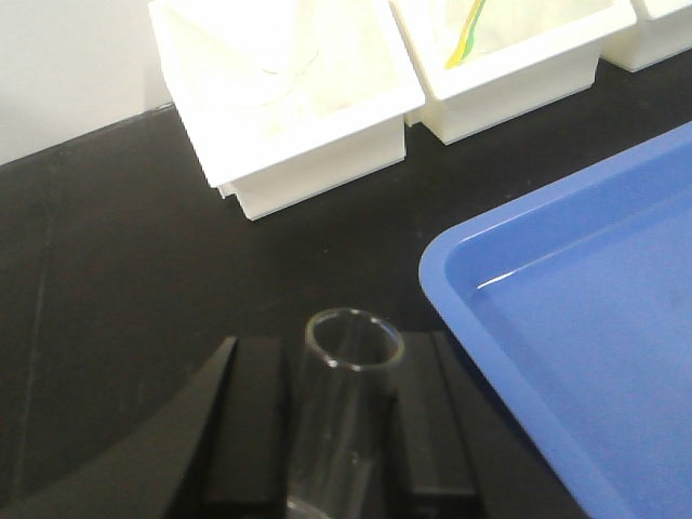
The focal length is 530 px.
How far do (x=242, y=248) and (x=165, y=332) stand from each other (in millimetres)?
79

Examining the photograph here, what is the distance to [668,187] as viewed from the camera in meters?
0.317

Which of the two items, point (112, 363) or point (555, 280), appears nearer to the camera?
point (555, 280)

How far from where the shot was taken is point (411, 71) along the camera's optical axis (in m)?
0.362

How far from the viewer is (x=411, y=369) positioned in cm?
9.8

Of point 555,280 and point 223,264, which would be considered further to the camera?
point 223,264

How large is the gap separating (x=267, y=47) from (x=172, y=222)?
0.673 feet

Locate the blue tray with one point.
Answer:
[584, 281]

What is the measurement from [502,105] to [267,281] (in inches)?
8.65

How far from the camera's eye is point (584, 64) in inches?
16.00

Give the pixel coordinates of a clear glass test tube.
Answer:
(351, 434)

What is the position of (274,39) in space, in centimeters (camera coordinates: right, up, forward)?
(-5.8, 19.0, 51.6)

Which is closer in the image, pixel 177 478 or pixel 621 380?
pixel 177 478

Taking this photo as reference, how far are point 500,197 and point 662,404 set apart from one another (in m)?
0.161

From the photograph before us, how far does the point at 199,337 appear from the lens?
32.8cm

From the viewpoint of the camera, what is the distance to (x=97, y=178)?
507mm

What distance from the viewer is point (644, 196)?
31.4 cm

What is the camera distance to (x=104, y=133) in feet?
1.894

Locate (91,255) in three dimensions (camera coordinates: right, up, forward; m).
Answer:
(-0.189, -0.014, 0.419)
